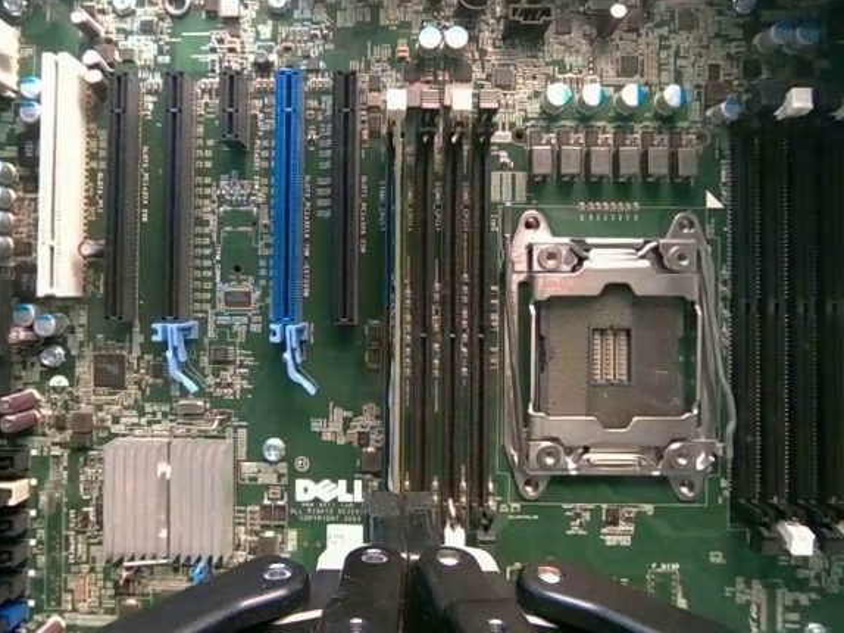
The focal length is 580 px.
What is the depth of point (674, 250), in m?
0.205
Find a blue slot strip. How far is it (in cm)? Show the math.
Pixel: (287, 327)
Edge pixels: (278, 71), (294, 381)
Size in the image = √((294 - 278)² + (381 - 71)²) = 310 px
True size ≈ 10.9 cm
Depth = focal length × true size / size in the image = 580 × 10.9 / 310 = 20.4 cm
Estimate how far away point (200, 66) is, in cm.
21.7
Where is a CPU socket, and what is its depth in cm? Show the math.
Pixel: (606, 396)
Edge pixels: (610, 475), (612, 238)
Size in the image = √((612 - 610)² + (475 - 238)²) = 237 px
True size ≈ 8.5 cm
Depth = focal length × true size / size in the image = 580 × 8.5 / 237 = 20.8 cm
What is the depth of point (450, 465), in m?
0.208
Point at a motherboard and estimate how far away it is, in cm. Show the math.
Pixel: (424, 221)
Edge pixels: (13, 283), (832, 283)
Size in the image = 832 - 13 = 819 px
True size ≈ 29.8 cm
Depth = focal length × true size / size in the image = 580 × 29.8 / 819 = 21.1 cm
